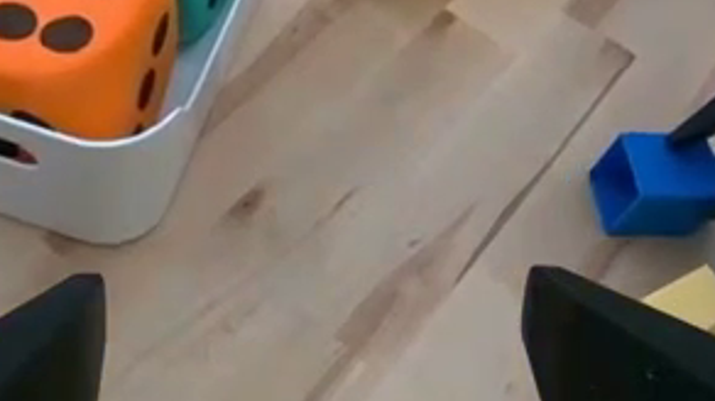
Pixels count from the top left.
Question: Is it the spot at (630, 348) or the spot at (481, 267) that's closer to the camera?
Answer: the spot at (630, 348)

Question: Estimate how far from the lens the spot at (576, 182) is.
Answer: ~0.36 metres

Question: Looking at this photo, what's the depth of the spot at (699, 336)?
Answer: ~0.09 metres

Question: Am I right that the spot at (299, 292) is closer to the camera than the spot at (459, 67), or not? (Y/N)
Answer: Y

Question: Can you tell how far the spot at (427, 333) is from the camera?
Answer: ~0.31 metres

